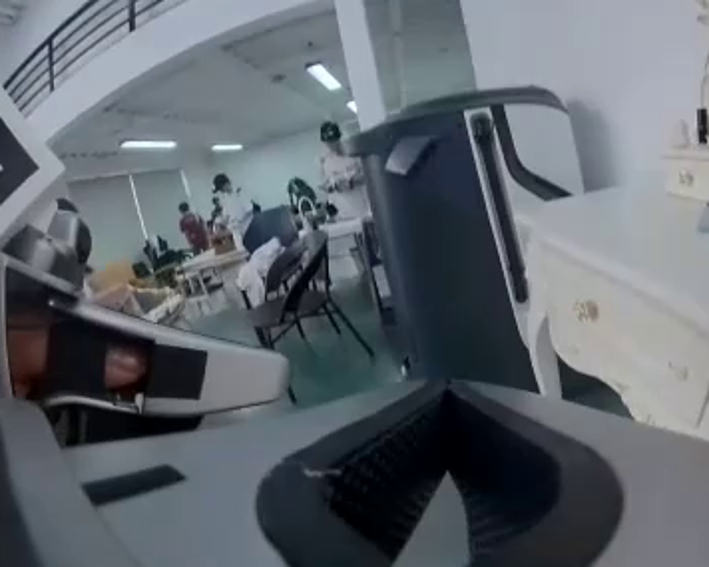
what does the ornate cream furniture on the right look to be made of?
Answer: It looks like painted wood.
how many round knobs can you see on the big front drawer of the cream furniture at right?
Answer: one
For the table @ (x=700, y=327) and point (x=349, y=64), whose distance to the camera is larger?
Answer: Point (x=349, y=64).
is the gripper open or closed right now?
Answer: looks open
